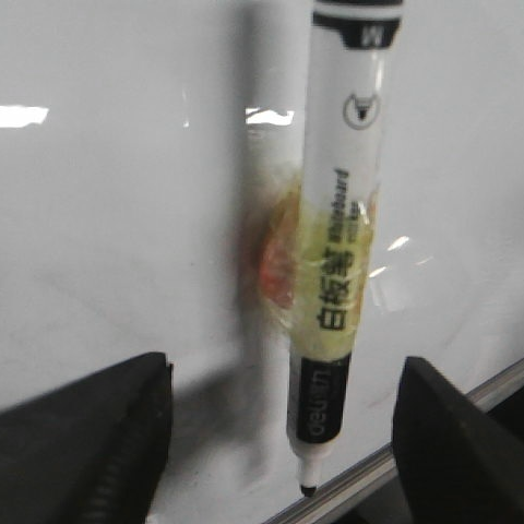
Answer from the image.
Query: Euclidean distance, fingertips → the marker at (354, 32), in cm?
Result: 7.4
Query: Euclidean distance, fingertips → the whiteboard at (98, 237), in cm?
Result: 5.1
